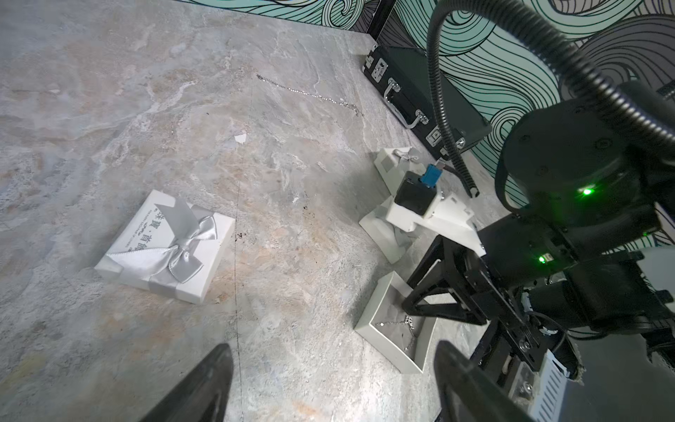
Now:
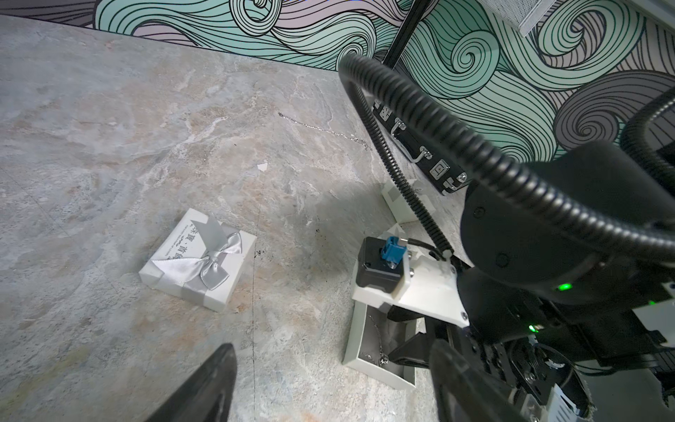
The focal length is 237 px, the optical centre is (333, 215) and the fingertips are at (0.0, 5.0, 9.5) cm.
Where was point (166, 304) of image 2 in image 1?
[135, 299]
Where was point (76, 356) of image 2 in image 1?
[31, 365]
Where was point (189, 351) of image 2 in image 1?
[165, 348]
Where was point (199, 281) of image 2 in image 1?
[167, 273]
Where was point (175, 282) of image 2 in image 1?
[140, 277]
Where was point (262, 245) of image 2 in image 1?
[243, 227]
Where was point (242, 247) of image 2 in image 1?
[217, 232]
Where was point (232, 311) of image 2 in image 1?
[212, 301]
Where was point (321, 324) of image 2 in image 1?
[311, 308]
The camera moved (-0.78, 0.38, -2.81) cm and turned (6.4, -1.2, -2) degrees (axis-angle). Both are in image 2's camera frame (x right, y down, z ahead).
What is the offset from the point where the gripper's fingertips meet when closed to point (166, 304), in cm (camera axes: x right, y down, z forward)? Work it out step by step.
Match in image 1: (135, 299)
Lens distortion: small
With the camera's turn undone = (135, 299) rotated by (-6.4, 1.2, 2) degrees = (131, 321)
Parallax in x = 131 − 166 = -35 px
Pixels from centre = 131 − 333 = -202 px
Depth = (focal length × move right − pixels from centre × move ahead) / parallax = (237 × (-0.78) − (-202) × (-2.81)) / (-35) = (-184.86 − 567.62) / (-35) = -752.48 / (-35) = 21.5 cm
Right of the camera ≈ -15.1 cm
Down from the camera ≈ 7.6 cm
Offset = (right, down, depth) − fingertips = (-15.1, 7.6, 21.5) − (0.0, 5.0, 9.5) = (-15.1, 2.6, 12.0) cm
Between the fingers? no
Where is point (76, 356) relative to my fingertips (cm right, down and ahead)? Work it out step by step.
Match in image 1: (31, 365)
Lens distortion: small
With the camera's turn undone = (31, 365) rotated by (-6.4, 1.2, 2) degrees = (15, 389)
Parallax in x = 15 − 76 = -61 px
Pixels from centre = 15 − 333 = -318 px
Depth = (focal length × move right − pixels from centre × move ahead) / parallax = (237 × (-0.78) − (-318) × (-2.81)) / (-61) = (-184.86 − 893.58) / (-61) = -1078.44 / (-61) = 17.7 cm
Right of the camera ≈ -19.3 cm
Down from the camera ≈ 9.9 cm
Offset = (right, down, depth) − fingertips = (-19.3, 9.9, 17.7) − (0.0, 5.0, 9.5) = (-19.3, 4.9, 8.2) cm
Between the fingers? no
